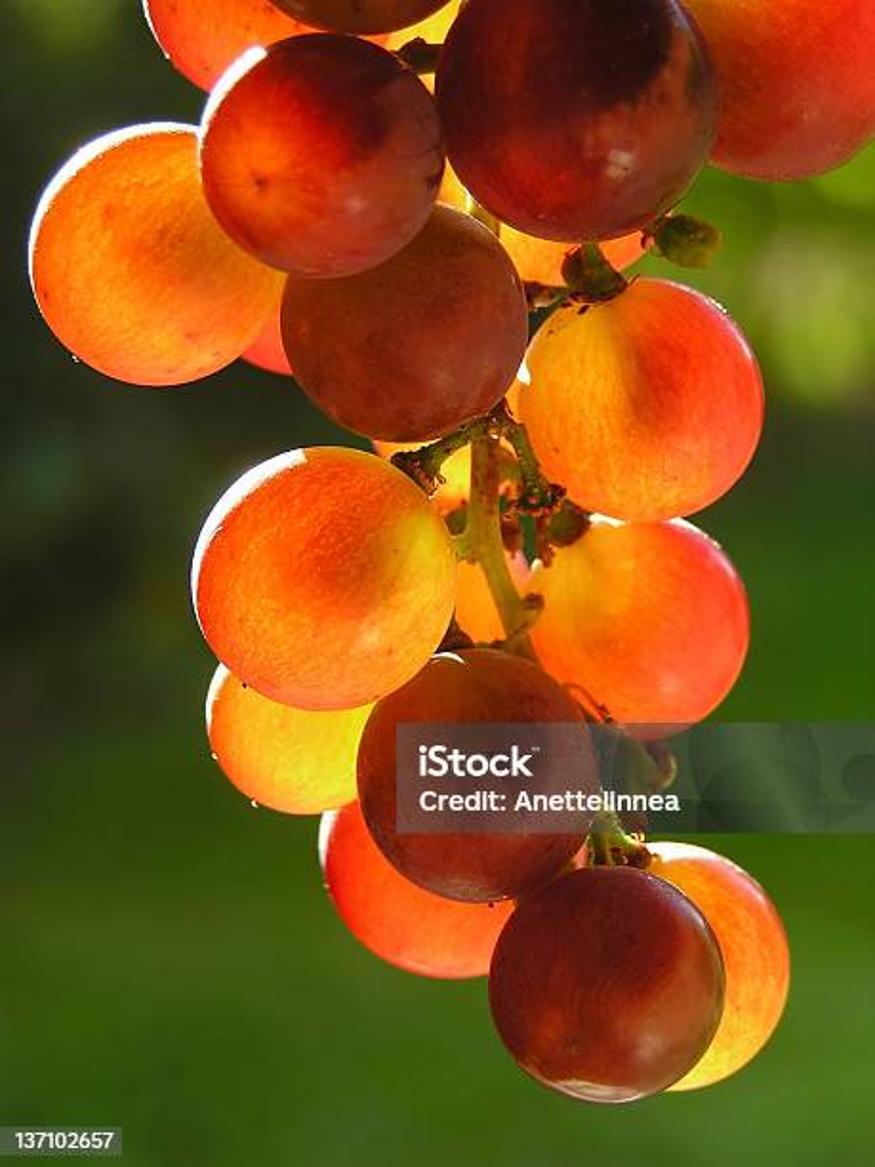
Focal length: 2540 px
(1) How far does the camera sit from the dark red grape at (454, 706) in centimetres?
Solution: The camera is 18.4 centimeters from the dark red grape at (454, 706).
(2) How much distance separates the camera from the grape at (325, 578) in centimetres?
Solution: The depth is 17.7 centimeters.
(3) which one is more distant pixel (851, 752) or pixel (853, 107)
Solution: Pixel (851, 752) is more distant.
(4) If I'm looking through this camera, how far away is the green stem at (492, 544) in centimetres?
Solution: Close to 19.6 centimeters.
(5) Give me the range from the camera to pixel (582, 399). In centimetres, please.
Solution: It's roughly 19.1 centimeters from the lens.
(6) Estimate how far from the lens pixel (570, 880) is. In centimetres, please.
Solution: Close to 18.5 centimeters.
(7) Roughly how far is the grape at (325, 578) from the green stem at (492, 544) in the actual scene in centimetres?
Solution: That's roughly 2.3 centimeters.
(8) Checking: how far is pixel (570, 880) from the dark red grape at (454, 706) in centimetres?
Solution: Estimated: 1.5 centimeters.
